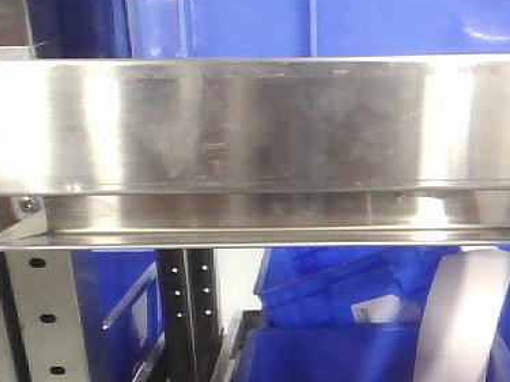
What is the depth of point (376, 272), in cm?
97.6
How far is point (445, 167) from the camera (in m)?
0.35
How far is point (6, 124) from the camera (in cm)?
34.7
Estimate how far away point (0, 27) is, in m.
0.45
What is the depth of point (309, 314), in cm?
101.0
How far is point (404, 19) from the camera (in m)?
0.35
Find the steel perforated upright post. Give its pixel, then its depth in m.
(59, 351), 0.553 m
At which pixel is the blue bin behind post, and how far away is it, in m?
(125, 326), 1.111 m
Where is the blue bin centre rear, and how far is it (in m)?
(312, 284), 1.001 m
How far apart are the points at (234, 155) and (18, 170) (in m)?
0.11
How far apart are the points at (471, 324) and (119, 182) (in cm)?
66.3
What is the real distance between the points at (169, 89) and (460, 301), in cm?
66.9
